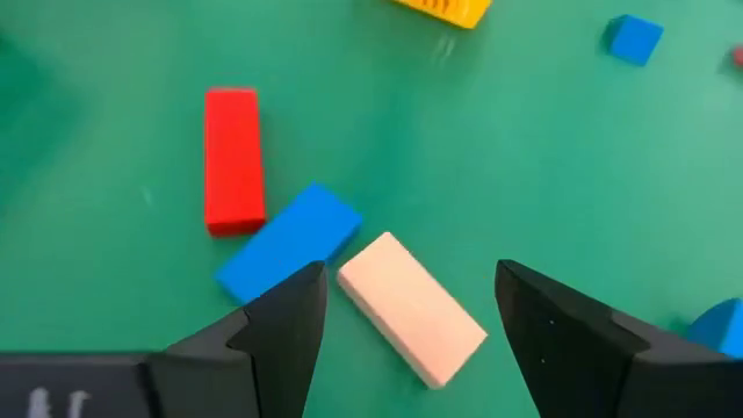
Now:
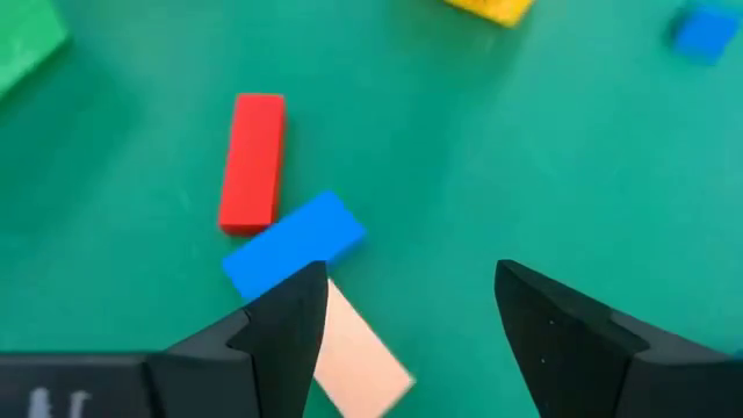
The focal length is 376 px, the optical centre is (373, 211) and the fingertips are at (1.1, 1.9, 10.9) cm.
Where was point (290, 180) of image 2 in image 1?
[272, 174]
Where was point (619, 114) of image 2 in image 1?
[572, 108]
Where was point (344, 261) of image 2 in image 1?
[341, 254]
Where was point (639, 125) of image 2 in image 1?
[590, 118]
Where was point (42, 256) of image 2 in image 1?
out of view
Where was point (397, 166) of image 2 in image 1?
[378, 157]
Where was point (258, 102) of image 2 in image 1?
[230, 97]
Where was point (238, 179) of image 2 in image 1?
[222, 173]
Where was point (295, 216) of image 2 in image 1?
[290, 209]
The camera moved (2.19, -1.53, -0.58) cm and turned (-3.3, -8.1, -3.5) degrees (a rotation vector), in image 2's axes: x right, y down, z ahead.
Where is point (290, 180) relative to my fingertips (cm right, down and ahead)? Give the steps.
In image 1: (272, 174)
Lens distortion: small
With the camera's turn undone = (272, 174) rotated by (3.3, 8.1, 3.5) degrees = (330, 149)
Parallax in x = 330 - 290 = 40 px
Pixels from centre = 330 - 373 = -43 px
Depth = (focal length * move right - pixels from centre * move ahead) / parallax = (376 * 2.19 - (-43) * (-0.58)) / 40 = (823.44 - 24.94) / 40 = 798.5 / 40 = 20.0 cm
Right of the camera = (x - centre x) * depth / focal length = (290 - 373) * 20.0 / 376 = -4.4 cm
Down from the camera = (y - centre y) * depth / focal length = (180 - 211) * 20.0 / 376 = -1.6 cm
Offset = (right, down, depth) - fingertips = (-4.4, -1.6, 20.0) - (1.1, 1.9, 10.9) = (-5.5, -3.5, 9.1) cm
Would the fingertips close on that exact spot? no
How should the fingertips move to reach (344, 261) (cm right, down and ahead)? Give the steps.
In image 1: (341, 254)
Lens distortion: small
With the camera's turn undone = (341, 254) rotated by (3.3, 8.1, 3.5) degrees = (392, 232)
Parallax in x = 392 - 344 = 48 px
Pixels from centre = 392 - 373 = 19 px
Depth = (focal length * move right - pixels from centre * move ahead) / parallax = (376 * 2.19 - 19 * (-0.58)) / 48 = (823.44 - (-11.02)) / 48 = 834.46 / 48 = 17.4 cm
Right of the camera = (x - centre x) * depth / focal length = (344 - 373) * 17.4 / 376 = -1.3 cm
Down from the camera = (y - centre y) * depth / focal length = (261 - 211) * 17.4 / 376 = 2.3 cm
Offset = (right, down, depth) - fingertips = (-1.3, 2.3, 17.4) - (1.1, 1.9, 10.9) = (-2.4, 0.4, 6.5) cm
Would the fingertips close on that exact spot? no
